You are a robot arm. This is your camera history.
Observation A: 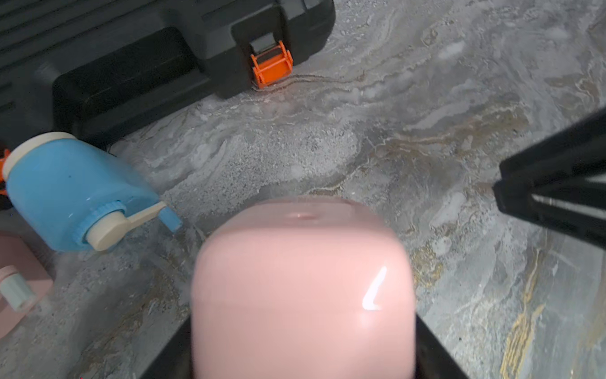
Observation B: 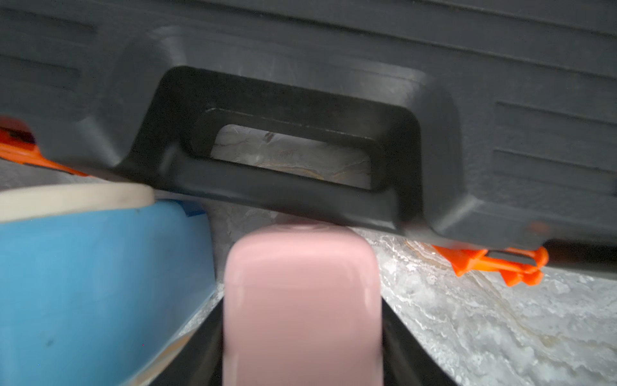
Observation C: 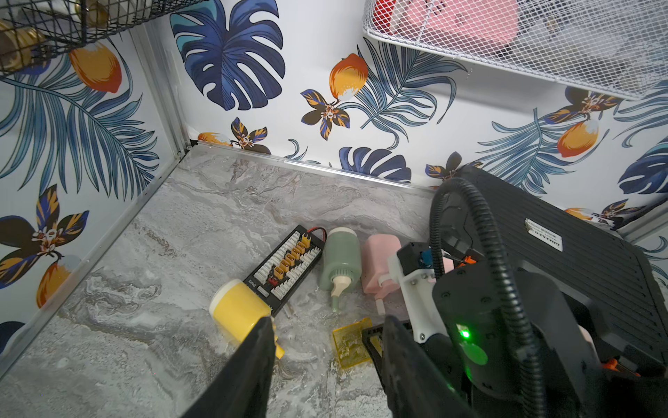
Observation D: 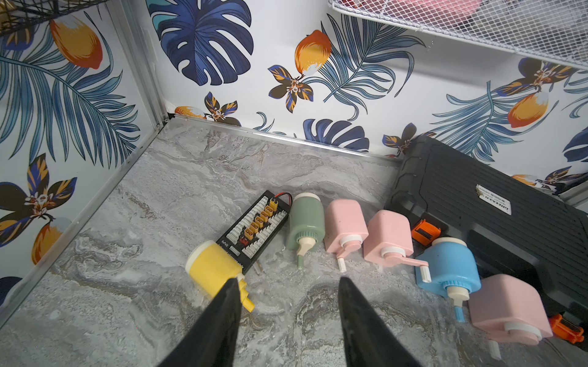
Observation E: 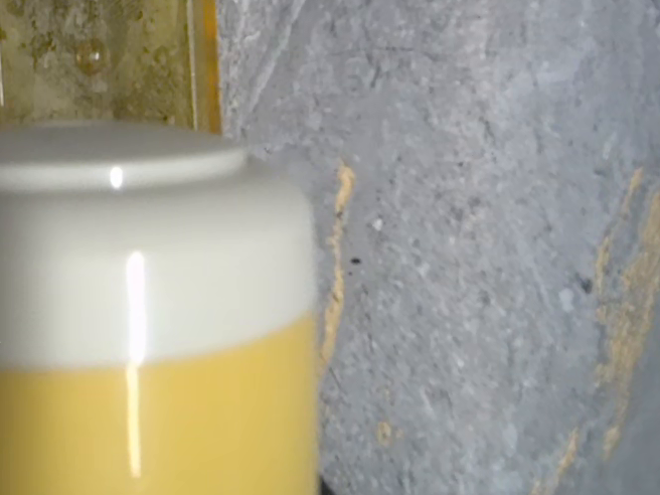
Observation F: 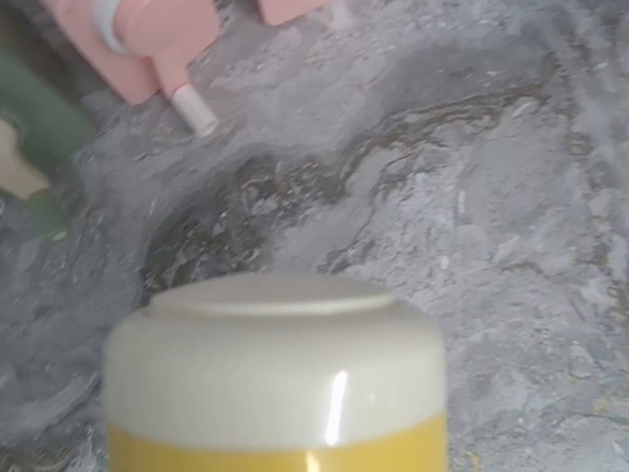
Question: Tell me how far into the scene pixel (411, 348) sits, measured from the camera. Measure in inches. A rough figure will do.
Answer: The depth of pixel (411, 348) is 3 inches.

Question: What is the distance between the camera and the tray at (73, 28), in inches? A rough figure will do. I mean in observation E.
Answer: The depth at the tray at (73, 28) is 5 inches.

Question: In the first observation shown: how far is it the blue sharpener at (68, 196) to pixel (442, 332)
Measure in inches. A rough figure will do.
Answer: Measured point to point, the blue sharpener at (68, 196) and pixel (442, 332) are 11 inches apart.

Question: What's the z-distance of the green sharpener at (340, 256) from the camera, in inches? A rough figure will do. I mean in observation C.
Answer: The depth at the green sharpener at (340, 256) is 13 inches.

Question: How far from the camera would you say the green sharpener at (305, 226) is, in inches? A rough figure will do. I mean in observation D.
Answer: The estimated depth of the green sharpener at (305, 226) from the camera is 12 inches.

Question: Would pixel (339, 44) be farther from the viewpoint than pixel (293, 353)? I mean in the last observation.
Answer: Yes.

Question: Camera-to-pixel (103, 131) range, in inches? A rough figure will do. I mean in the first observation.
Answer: The range from the camera to pixel (103, 131) is 9 inches.

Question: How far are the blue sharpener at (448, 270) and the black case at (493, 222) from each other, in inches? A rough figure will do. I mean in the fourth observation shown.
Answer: The real-world distance between the blue sharpener at (448, 270) and the black case at (493, 222) is approximately 6 inches.

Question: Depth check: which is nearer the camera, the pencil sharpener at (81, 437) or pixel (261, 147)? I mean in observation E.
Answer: Looking at the pencil sharpener at (81, 437) and pixel (261, 147), the camera sits closer to the pencil sharpener at (81, 437).

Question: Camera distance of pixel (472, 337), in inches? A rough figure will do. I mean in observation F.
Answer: The depth at pixel (472, 337) is 8 inches.

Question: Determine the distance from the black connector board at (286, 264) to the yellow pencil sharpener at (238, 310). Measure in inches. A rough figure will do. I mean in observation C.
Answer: The vector from the black connector board at (286, 264) to the yellow pencil sharpener at (238, 310) has a length of 5 inches.

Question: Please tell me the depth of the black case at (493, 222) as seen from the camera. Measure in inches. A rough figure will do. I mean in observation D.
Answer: The camera is separated from the black case at (493, 222) by 15 inches.

